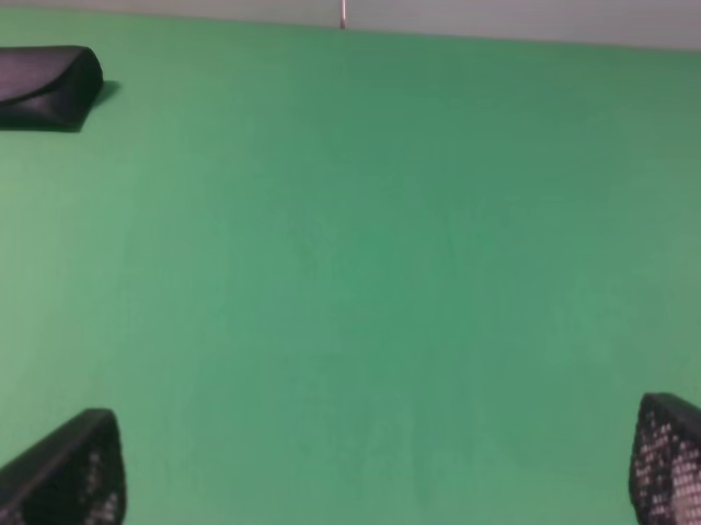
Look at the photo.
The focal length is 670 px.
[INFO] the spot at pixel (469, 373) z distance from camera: 0.412 meters
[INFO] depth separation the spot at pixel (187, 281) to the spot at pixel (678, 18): 0.180 meters
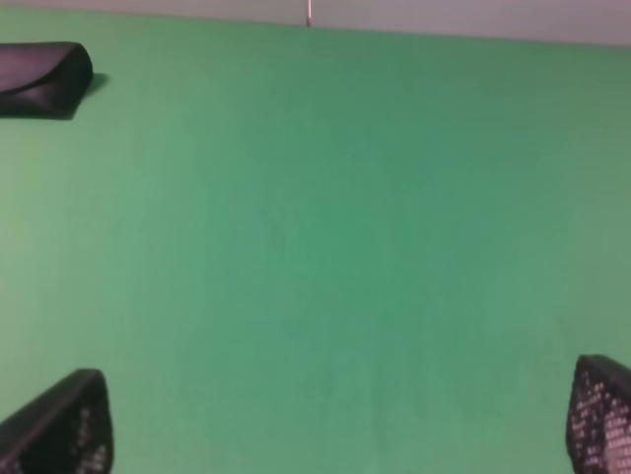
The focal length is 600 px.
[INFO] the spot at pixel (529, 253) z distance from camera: 0.464 meters
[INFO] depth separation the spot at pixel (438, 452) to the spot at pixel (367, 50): 0.282 meters
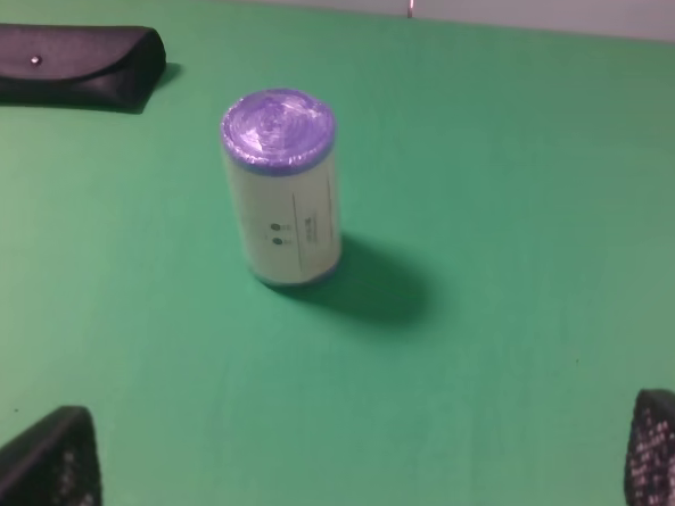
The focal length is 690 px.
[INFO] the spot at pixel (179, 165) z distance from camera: 0.538 meters
